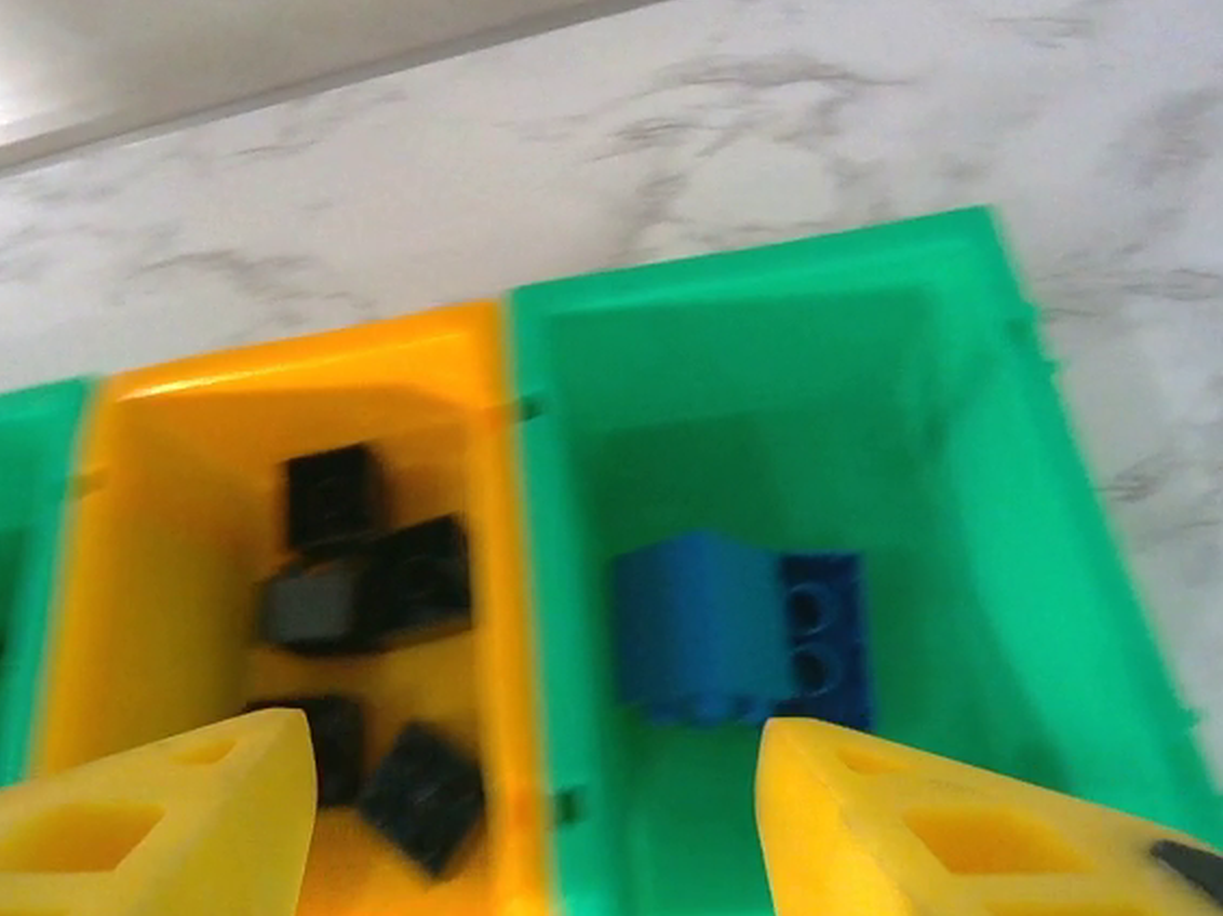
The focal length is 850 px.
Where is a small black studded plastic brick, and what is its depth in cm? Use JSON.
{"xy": [424, 796], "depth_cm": 23.1}
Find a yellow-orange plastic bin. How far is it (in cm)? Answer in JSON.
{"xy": [178, 508], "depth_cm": 25.1}
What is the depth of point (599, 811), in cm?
16.9
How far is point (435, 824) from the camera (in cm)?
22.8
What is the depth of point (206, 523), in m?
0.27
